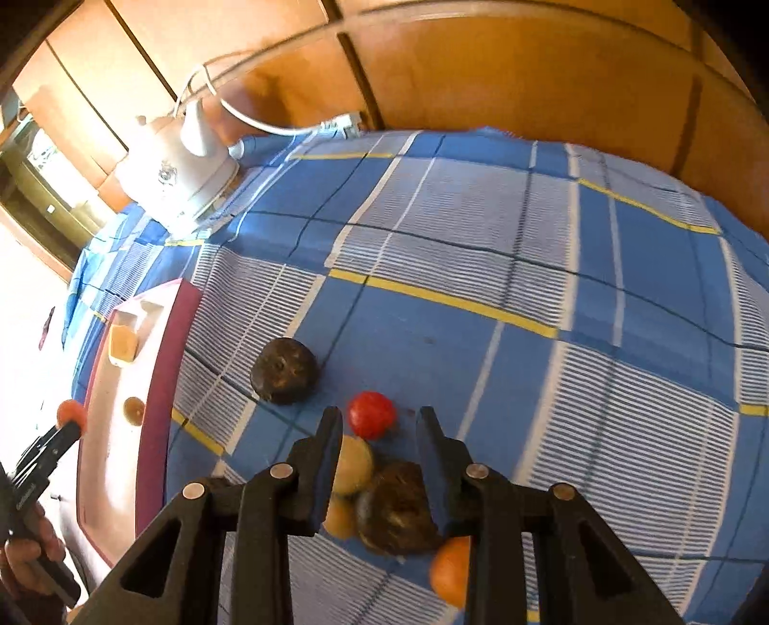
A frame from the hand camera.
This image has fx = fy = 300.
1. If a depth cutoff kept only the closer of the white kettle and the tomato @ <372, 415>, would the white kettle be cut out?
Yes.
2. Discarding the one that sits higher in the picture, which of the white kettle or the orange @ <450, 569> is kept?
The orange.
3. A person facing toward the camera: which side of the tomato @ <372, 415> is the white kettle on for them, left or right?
Right.
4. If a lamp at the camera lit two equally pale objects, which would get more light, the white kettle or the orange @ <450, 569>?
The orange.
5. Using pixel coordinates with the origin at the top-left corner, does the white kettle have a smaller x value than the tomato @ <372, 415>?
Yes.
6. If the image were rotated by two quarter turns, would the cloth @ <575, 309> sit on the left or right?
Left.
